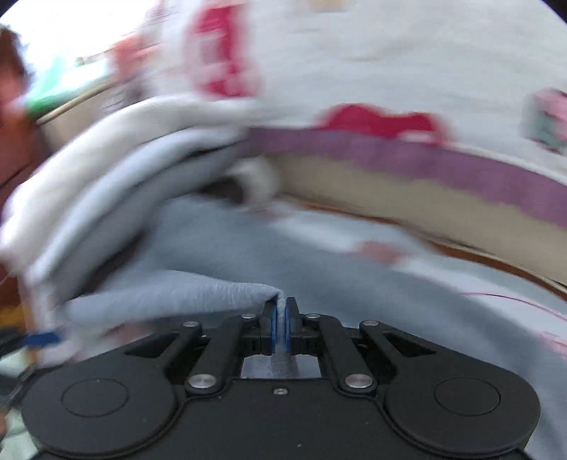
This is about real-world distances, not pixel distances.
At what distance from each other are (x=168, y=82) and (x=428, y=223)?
616 millimetres

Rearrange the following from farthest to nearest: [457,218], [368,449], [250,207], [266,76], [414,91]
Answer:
[250,207] → [266,76] → [457,218] → [414,91] → [368,449]

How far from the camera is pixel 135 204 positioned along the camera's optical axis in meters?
0.289

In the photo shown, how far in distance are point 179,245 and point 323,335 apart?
239 millimetres

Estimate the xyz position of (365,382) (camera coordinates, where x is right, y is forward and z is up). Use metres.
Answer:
(0.020, 0.054, -0.033)

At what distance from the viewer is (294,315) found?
0.109m

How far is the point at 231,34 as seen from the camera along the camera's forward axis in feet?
1.093

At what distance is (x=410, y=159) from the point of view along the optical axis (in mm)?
280

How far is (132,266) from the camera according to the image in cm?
29.6

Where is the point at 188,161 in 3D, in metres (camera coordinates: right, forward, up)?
(-0.120, 0.330, 0.110)

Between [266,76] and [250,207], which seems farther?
[250,207]

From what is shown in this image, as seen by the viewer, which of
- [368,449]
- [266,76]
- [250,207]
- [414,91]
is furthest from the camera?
[250,207]

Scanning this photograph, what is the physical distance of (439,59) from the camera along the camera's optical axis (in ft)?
0.597

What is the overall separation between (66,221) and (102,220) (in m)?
0.047

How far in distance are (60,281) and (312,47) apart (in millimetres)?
428

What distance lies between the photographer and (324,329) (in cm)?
8.8

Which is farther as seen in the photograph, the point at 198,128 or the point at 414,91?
the point at 198,128

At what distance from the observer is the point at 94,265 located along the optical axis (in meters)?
0.269

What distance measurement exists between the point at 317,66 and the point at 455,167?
0.690 ft

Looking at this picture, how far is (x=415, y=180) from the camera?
293 mm

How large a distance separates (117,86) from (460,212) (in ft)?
2.709

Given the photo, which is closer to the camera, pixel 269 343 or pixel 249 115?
pixel 269 343

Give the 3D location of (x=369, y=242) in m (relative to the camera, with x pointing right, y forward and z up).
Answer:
(0.124, 0.347, 0.002)
